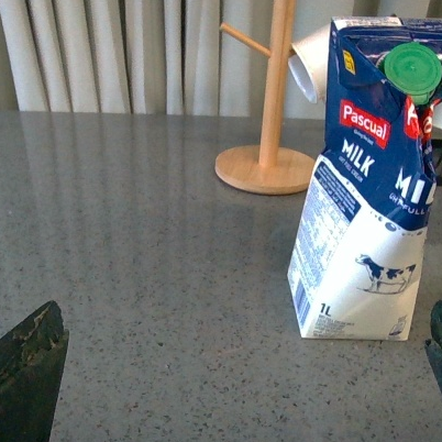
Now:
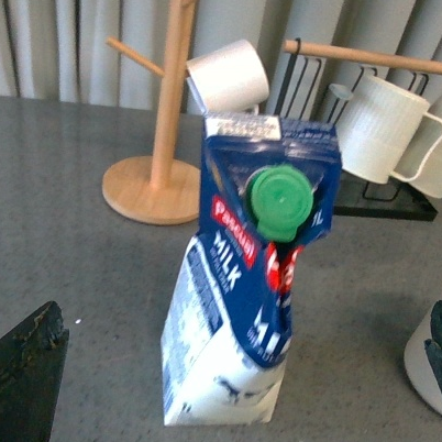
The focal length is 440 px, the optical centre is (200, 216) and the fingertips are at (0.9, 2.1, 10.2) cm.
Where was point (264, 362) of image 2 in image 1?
[410, 216]
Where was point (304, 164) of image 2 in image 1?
[429, 44]
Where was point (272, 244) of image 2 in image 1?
[409, 99]
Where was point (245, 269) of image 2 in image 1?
[379, 151]
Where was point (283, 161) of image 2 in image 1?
[410, 41]
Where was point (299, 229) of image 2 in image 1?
[432, 92]
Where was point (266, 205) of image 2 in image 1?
[399, 74]
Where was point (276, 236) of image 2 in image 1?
[412, 96]
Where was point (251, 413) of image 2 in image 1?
[391, 315]
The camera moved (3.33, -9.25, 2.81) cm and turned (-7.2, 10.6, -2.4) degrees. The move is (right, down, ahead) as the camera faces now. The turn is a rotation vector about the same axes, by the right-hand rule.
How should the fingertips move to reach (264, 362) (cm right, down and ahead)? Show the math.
In image 1: (410, 216)
Lens distortion: small
Corrected for the turn = (410, 216) rotated by (7.2, -10.6, 2.4) degrees = (319, 169)
Parallax in y = 169 − 362 = -193 px
Pixels from centre = 169 − 216 = -47 px
Depth = (focal length × move down − pixels from centre × move ahead) / parallax = (440 × (-9.25) − (-47) × 2.81) / (-193) = (-4070 − (-132.07)) / (-193) = -3937.93 / (-193) = 20.4 cm
Right of the camera = (x − centre x) × depth / focal length = (264 − 200) × 20.4 / 440 = 3.0 cm
Down from the camera = (y − centre y) × depth / focal length = (362 − 216) × 20.4 / 440 = 6.8 cm
From the fingertips = (right, down, depth) − fingertips = (3.0, 6.8, 20.4) − (0.9, 2.1, 10.2) = (2.1, 4.7, 10.2) cm
Between the fingers? no
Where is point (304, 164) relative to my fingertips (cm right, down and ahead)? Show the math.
In image 1: (429, 44)
Lens distortion: small
Corrected for the turn = (429, 44) rotated by (7.2, -10.6, 2.4) degrees = (351, 1)
Parallax in y = 1 − 164 = -163 px
Pixels from centre = 1 − 216 = -215 px
Depth = (focal length × move down − pixels from centre × move ahead) / parallax = (440 × (-9.25) − (-215) × 2.81) / (-163) = (-4070 − (-604.15)) / (-163) = -3465.85 / (-163) = 21.3 cm
Right of the camera = (x − centre x) × depth / focal length = (304 − 200) × 21.3 / 440 = 5.0 cm
Down from the camera = (y − centre y) × depth / focal length = (164 − 216) × 21.3 / 440 = -2.5 cm
From the fingertips = (right, down, depth) − fingertips = (5.0, -2.5, 21.3) − (0.9, 2.1, 10.2) = (4.1, -4.6, 11.1) cm
Between the fingers? no
